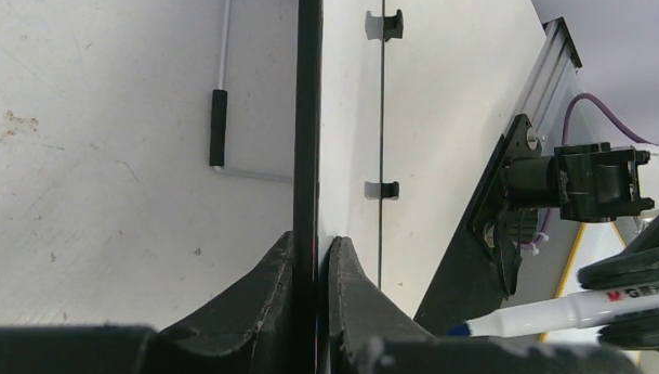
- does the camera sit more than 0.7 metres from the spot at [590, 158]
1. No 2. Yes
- 1.
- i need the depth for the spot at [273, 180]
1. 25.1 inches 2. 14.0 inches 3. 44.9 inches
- 2.
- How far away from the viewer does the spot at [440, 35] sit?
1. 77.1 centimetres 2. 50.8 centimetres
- 2.
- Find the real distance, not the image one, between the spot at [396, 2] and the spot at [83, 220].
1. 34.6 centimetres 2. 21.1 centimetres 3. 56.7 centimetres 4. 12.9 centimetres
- 1.
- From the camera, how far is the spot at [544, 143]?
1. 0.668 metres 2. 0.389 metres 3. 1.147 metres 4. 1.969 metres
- 1.
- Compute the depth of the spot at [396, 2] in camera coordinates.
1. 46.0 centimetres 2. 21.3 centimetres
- 1.
